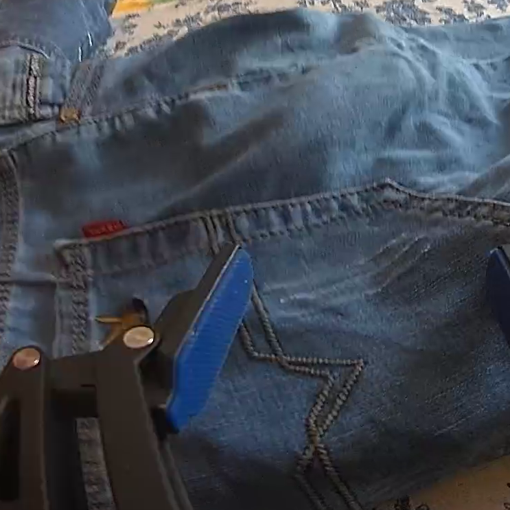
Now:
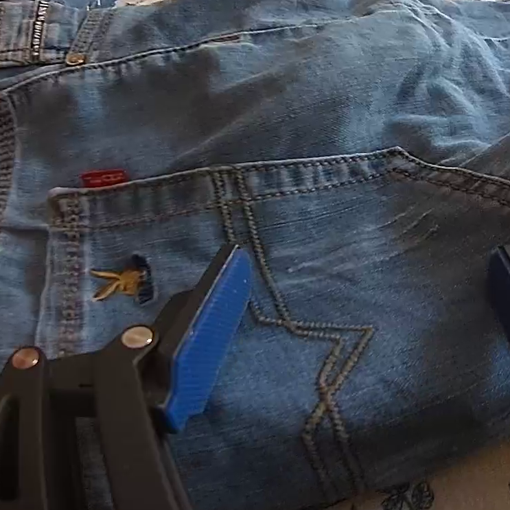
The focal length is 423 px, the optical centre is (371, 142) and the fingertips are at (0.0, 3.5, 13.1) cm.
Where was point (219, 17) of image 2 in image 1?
[206, 65]
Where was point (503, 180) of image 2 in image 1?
[495, 201]
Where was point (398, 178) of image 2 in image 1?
[389, 209]
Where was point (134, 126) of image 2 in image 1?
[131, 177]
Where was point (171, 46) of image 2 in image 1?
[161, 97]
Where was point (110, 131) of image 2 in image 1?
[108, 183]
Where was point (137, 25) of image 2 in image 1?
[128, 77]
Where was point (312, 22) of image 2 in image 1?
[298, 65]
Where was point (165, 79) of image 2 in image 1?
[158, 130]
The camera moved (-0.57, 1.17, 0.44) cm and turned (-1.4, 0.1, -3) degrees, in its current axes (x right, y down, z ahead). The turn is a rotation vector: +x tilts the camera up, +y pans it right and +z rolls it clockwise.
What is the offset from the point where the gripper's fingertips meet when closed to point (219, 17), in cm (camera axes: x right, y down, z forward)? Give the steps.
In image 1: (206, 65)
Lens distortion: too large to triangulate
Estimated depth: about 18.1 cm
Right of the camera: about -7.0 cm
Down from the camera: about -5.8 cm
Offset = (right, down, depth) - fingertips = (-7.0, -5.8, 18.1) - (0.0, 3.5, 13.1) = (-7.0, -9.3, 5.0) cm
Between the fingers? no
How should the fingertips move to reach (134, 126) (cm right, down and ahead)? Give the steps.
In image 1: (131, 177)
Lens distortion: too large to triangulate
Estimated depth: about 14.3 cm
Right of the camera: about -9.0 cm
Down from the camera: about -0.6 cm
Offset = (right, down, depth) - fingertips = (-9.0, -0.6, 14.3) - (0.0, 3.5, 13.1) = (-9.0, -4.1, 1.2) cm
Between the fingers? no
